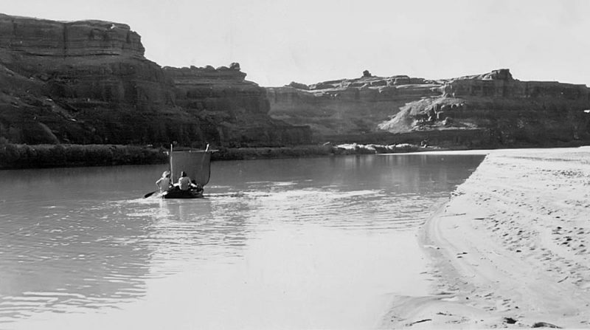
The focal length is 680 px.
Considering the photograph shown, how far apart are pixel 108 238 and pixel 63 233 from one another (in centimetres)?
222

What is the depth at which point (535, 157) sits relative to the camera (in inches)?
2442

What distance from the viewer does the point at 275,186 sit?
44188 millimetres

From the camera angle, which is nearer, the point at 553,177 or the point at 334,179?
the point at 553,177

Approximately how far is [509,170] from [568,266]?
3152 centimetres

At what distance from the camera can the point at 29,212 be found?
97.0ft

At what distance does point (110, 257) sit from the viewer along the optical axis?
695 inches

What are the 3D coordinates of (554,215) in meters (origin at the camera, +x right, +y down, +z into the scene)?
(6.68, 1.29, 17.56)

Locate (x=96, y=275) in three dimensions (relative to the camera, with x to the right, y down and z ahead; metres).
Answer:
(-4.42, 2.46, 15.27)

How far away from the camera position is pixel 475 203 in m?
24.6

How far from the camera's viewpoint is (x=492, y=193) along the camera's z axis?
26812mm

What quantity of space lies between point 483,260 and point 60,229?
607 inches

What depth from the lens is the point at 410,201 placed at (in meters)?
30.9

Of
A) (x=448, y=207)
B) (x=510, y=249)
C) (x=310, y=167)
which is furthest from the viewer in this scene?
(x=310, y=167)

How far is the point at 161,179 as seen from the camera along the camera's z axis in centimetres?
3494

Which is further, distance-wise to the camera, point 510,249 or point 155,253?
point 155,253

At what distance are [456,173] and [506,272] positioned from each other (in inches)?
1733

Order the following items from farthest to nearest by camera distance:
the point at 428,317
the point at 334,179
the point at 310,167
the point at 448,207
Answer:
1. the point at 310,167
2. the point at 334,179
3. the point at 448,207
4. the point at 428,317

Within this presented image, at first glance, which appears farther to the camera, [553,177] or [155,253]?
[553,177]

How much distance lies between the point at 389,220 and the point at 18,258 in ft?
40.0

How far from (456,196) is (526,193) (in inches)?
206

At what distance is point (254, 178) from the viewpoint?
180 ft

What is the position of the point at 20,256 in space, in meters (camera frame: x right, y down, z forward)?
(-7.21, 2.40, 17.94)
